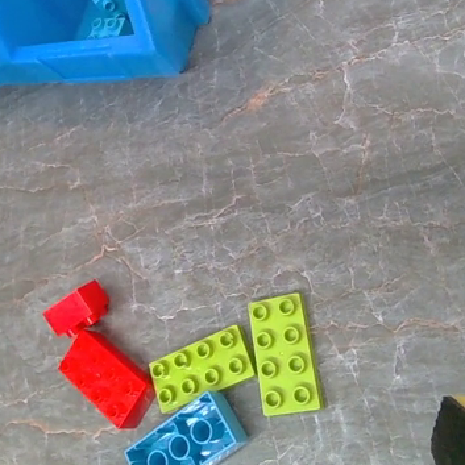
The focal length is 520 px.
Question: In OpenGL-style texture coordinates with v = 0 at the bottom of the image, which has the smaller v, the small red brick at (x=77, y=306) or the larger red brick at (x=106, y=376)?
a. the larger red brick
b. the small red brick
Answer: a. the larger red brick

Question: If a flashlight at the larger red brick at (x=106, y=376) were aimed straight at the light blue brick at (x=185, y=445), which way across the photo would its beam point, left or right?
a. right
b. left
Answer: a. right

Question: To widen the gap between the light blue brick at (x=185, y=445) and the small red brick at (x=77, y=306), which way in the picture should the light blue brick at (x=185, y=445) be slid, right or left?
a. right
b. left
Answer: a. right

